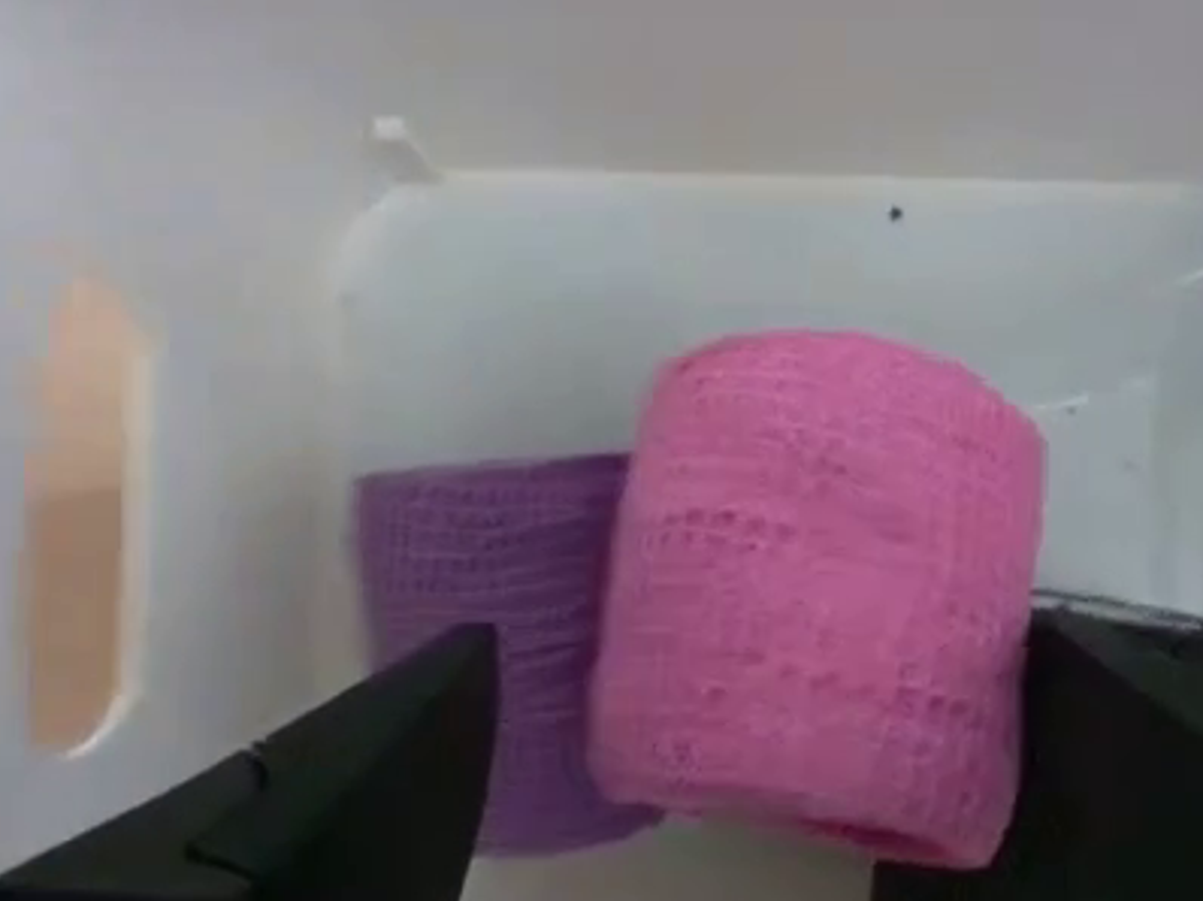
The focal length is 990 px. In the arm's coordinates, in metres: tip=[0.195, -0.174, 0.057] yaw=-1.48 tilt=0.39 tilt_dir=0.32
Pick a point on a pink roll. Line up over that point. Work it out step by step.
Pink roll: pixel (814, 600)
Spot straight below the gripper: (794, 677)
Gap right in the picture ≈ 0.002 m
Gap up in the picture ≈ 0.009 m
Picture right, in the arm's axes = (cos(yaw), sin(yaw)) = (cos(-1.48), sin(-1.48)) = (0.091, -0.996)
Picture up, in the arm's axes = (-sin(yaw), cos(yaw)) = (0.996, 0.091)
Move = gap right × picture right + gap up × picture up = 0.002 × (0.091, -0.996) + 0.009 × (0.996, 0.091) = (0.009, -0.001) m
Goal = tip + move = (0.195, -0.174) + (0.009, -0.001) = (0.204, -0.175) m
Length of the move = √(0.009² + (-0.001)²) = 0.009 m
Lined up to begin with (within 0.02 m)? 0.009 < 0.02, so yes
